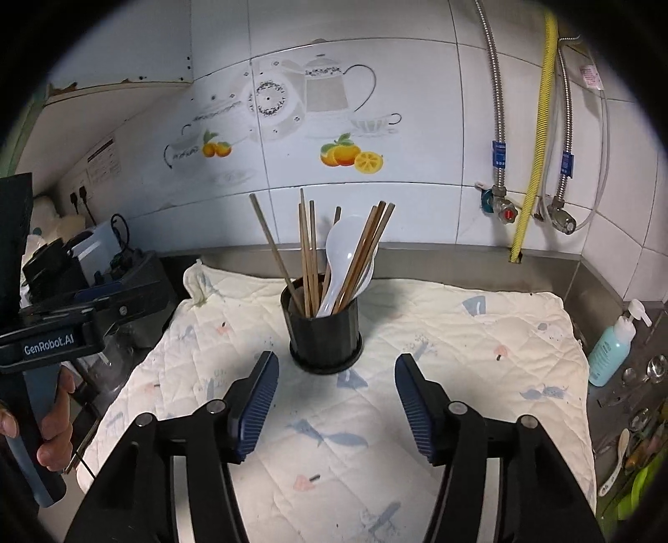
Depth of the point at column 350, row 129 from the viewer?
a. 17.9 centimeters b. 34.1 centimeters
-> b
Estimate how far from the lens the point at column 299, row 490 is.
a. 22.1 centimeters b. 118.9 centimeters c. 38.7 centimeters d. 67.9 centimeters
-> a
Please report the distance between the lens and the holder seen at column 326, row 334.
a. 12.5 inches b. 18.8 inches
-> a
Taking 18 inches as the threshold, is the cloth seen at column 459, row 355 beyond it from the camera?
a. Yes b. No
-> b
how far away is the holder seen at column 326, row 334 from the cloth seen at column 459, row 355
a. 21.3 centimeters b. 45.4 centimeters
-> a
